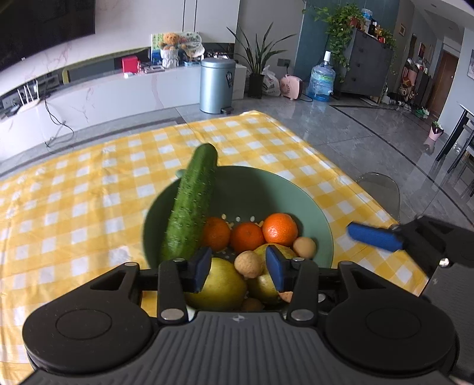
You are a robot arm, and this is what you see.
**Jaw opening for the small brown fruit? Tell me briefly.**
Around 2.5 centimeters, I'd say.

**Depth check: which is nearer the camera, the metal bin or the cucumber? Tell me briefly.**
The cucumber, by the look of it.

**How far do you reckon the cucumber at pixel (x=191, y=204) is from the green bowl at pixel (x=314, y=207)? Tell me briefly.**
It's about 14.1 centimeters.

**Nearer to camera: the small brown fruit, or the green bowl? Tell me briefly.**
The small brown fruit is in front.

